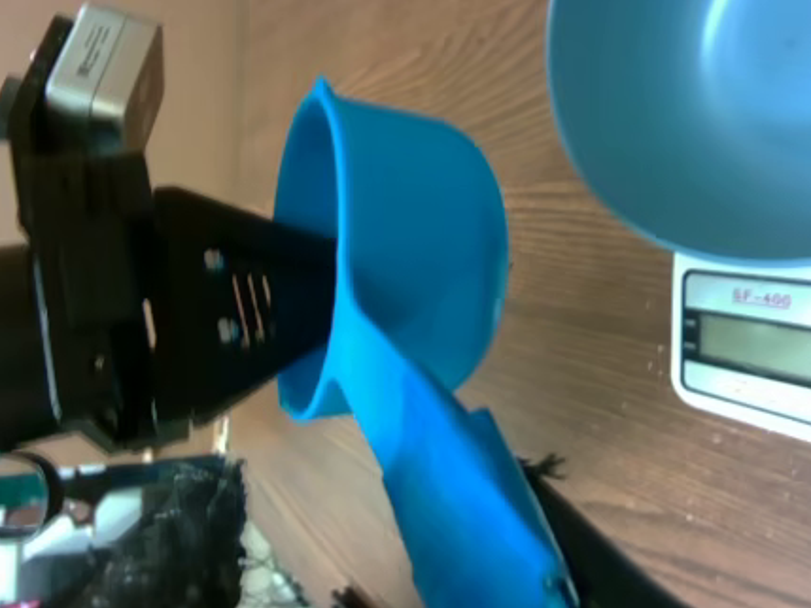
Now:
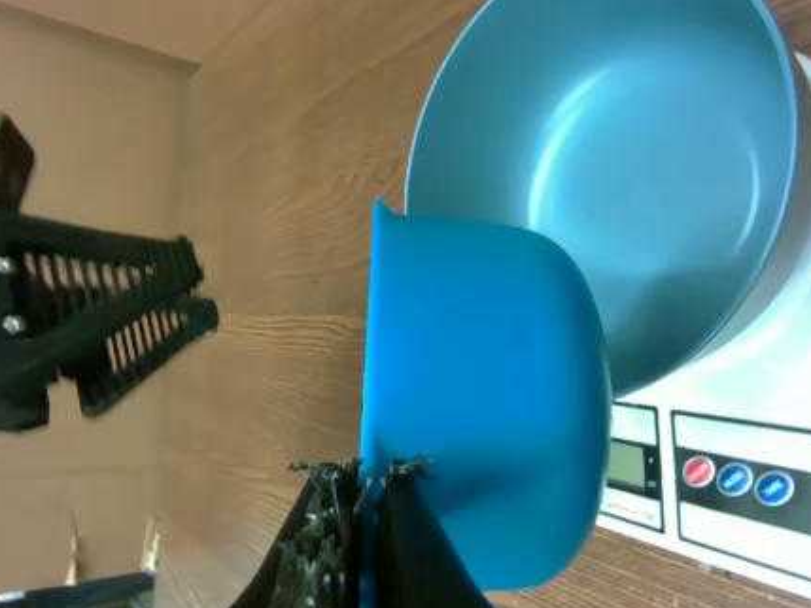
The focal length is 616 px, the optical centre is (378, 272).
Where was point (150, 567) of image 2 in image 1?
[221, 450]
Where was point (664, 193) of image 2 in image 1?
out of view
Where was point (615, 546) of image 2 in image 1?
[769, 448]
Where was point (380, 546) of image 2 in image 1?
on the gripper
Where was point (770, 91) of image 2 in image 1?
out of view
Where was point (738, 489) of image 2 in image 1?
out of view
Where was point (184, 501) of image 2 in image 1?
hidden
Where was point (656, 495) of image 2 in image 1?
out of view
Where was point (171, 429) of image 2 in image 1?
hidden
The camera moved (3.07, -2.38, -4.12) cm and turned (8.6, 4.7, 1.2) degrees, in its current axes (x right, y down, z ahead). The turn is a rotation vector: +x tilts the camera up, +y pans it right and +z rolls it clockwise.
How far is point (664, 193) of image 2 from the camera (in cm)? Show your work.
In image 1: out of view, so can't triangulate
Estimated depth ≈ 25.4 cm
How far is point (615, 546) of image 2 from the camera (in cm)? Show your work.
In image 1: (769, 448)
Lens distortion: small
Corrected for the turn = (769, 448) rotated by (-8.6, -4.7, -1.2) degrees = (724, 534)
Disparity in x = 724 - 615 = 109 px
Pixels from centre = 724 - 378 = 346 px
Depth = (focal length · move right - pixels from centre · move ahead) / disparity = (616 · 3.07 - 346 · (-4.12)) / 109 = (1891.12 - (-1425.52)) / 109 = 3316.64 / 109 = 30.4 cm
